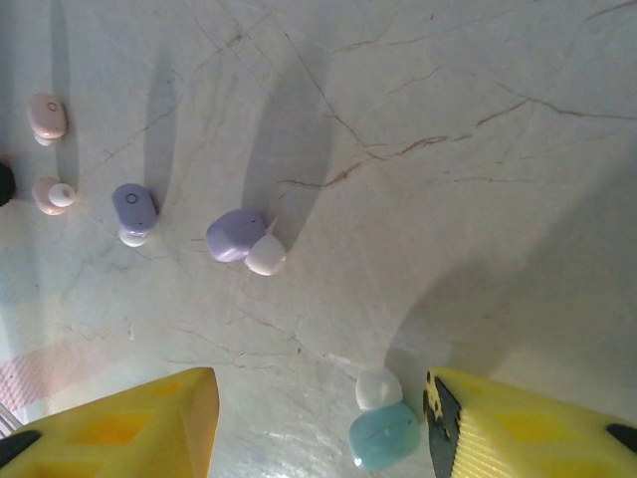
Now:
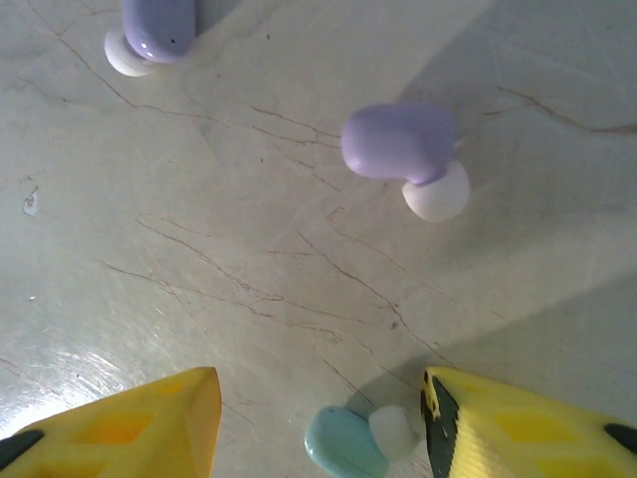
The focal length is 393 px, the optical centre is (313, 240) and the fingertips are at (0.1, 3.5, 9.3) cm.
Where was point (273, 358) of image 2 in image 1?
[256, 396]
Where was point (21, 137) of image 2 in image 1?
[117, 295]
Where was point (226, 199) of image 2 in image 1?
[200, 297]
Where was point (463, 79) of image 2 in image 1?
[261, 184]
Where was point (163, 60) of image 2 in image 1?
[147, 232]
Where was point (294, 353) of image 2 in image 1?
[263, 389]
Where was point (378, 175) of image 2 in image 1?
[233, 258]
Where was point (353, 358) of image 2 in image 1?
[291, 382]
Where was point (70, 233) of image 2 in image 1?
[149, 345]
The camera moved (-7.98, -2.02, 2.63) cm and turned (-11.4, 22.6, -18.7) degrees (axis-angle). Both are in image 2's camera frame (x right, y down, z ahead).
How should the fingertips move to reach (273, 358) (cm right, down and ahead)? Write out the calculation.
In image 1: (256, 396)
Lens distortion: small
Without the rotation = (256, 396) rotated by (11.4, -22.6, 18.7) degrees = (46, 274)
Shift in x = 46 - 273 = -227 px
Pixels from centre = 46 - 313 = -267 px
Depth = (focal length * move right - pixels from centre * move ahead) / shift = (393 * (-7.98) - (-267) * 2.63) / (-227) = (-3136.14 - (-702.21)) / (-227) = -2433.93 / (-227) = 10.7 cm
Right of the camera = (x - centre x) * depth / focal length = (273 - 313) * 10.7 / 393 = -1.1 cm
Down from the camera = (y - centre y) * depth / focal length = (358 - 240) * 10.7 / 393 = 3.2 cm
Offset = (right, down, depth) - fingertips = (-1.1, 3.2, 10.7) - (0.1, 3.5, 9.3) = (-1.2, -0.3, 1.4) cm
Between the fingers? maybe
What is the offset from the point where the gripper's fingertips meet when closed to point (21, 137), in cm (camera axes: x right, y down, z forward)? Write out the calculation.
In image 1: (117, 295)
Lens distortion: small
Without the rotation = (117, 295) rotated by (11.4, -22.6, 18.7) degrees = (-139, 99)
Shift in x = -139 - 21 = -160 px
Pixels from centre = -139 - 313 = -452 px
Depth = (focal length * move right - pixels from centre * move ahead) / shift = (393 * (-7.98) - (-452) * 2.63) / (-160) = (-3136.14 - (-1188.76)) / (-160) = -1947.38 / (-160) = 12.2 cm
Right of the camera = (x - centre x) * depth / focal length = (21 - 313) * 12.2 / 393 = -9.1 cm
Down from the camera = (y - centre y) * depth / focal length = (137 - 240) * 12.2 / 393 = -3.2 cm
Offset = (right, down, depth) - fingertips = (-9.1, -3.2, 12.2) - (0.1, 3.5, 9.3) = (-9.2, -6.7, 2.9) cm
Between the fingers? no
